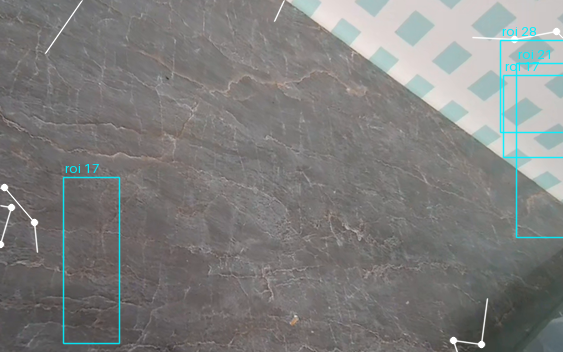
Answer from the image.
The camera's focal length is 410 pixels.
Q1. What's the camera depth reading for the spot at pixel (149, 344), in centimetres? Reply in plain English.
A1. It's 21.2 centimetres away.

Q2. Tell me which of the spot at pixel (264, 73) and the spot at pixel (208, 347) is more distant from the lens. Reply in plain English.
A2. The spot at pixel (264, 73) is the farther one.

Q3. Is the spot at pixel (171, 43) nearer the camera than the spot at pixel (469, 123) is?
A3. yes

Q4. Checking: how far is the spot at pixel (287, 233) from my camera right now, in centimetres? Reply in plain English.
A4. Close to 31.6 centimetres.

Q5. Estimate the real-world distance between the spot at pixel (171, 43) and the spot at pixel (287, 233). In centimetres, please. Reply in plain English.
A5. approx 17.7 centimetres

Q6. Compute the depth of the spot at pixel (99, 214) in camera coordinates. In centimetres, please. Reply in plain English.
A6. I'd estimate 23.2 centimetres.

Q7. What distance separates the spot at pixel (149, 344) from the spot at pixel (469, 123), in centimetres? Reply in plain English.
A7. It comes to 54.1 centimetres.

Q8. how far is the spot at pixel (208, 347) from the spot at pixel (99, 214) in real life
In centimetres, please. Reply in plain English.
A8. I get 10.1 centimetres.

